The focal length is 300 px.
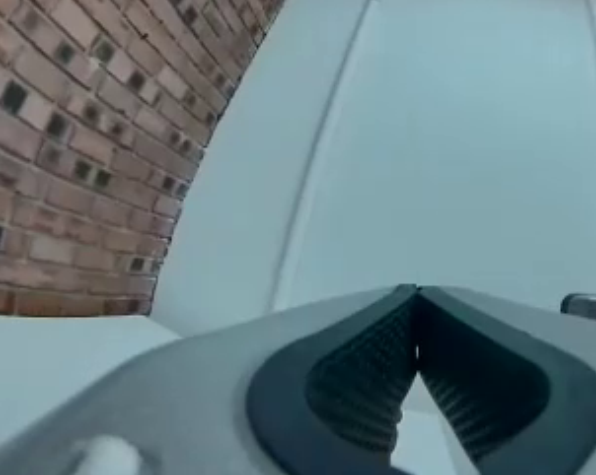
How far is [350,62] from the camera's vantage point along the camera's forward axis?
2.719ft

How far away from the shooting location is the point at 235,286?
87.6cm

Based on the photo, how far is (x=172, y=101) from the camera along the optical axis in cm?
77.9

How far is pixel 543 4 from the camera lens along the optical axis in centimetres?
61.4

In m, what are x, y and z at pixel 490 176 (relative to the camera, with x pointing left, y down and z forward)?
(-0.499, -0.141, 0.666)

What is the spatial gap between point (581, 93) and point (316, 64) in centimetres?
90.4

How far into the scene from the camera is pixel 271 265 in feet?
2.775

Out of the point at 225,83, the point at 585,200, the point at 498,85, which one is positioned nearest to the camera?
the point at 585,200

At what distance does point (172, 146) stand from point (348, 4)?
0.790 metres

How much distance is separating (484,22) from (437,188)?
2.160 feet

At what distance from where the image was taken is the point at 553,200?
1.964 ft

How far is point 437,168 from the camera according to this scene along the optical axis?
719 mm

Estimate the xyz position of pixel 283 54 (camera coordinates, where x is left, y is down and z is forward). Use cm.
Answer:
(8.8, -62.0, 93.8)

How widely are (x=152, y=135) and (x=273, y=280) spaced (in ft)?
1.592

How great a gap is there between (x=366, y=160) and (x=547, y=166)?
1.716ft

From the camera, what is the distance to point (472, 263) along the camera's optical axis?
0.670 metres

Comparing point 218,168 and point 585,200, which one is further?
point 218,168

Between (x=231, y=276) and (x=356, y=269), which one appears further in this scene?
(x=231, y=276)

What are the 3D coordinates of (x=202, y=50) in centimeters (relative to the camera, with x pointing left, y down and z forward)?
(31.1, -50.6, 78.0)

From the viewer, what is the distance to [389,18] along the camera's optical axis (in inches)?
32.25

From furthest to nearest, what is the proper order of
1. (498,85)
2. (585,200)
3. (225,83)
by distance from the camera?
(225,83)
(498,85)
(585,200)

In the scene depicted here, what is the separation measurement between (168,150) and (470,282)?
2.854ft

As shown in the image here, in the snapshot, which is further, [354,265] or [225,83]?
[225,83]
